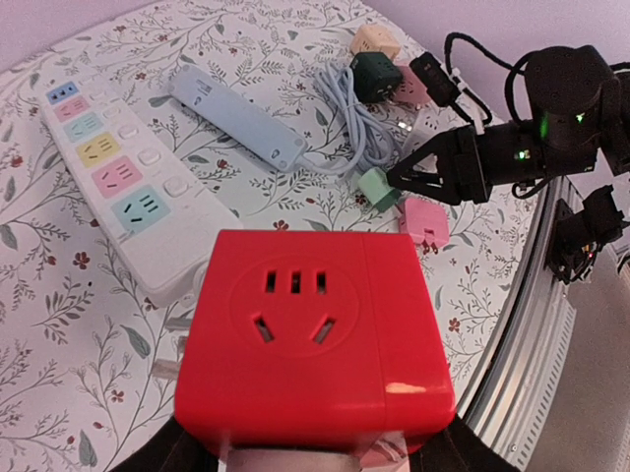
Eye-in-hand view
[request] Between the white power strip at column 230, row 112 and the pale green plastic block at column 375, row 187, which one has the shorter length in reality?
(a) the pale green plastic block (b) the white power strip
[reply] (a)
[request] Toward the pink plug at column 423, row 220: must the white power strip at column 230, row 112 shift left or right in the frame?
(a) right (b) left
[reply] (a)
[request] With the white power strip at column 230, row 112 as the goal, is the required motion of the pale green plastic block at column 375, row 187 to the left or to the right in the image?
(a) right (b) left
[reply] (b)
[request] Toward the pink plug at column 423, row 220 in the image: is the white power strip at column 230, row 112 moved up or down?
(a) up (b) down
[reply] (b)
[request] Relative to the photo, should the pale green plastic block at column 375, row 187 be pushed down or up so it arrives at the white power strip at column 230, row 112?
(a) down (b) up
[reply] (b)
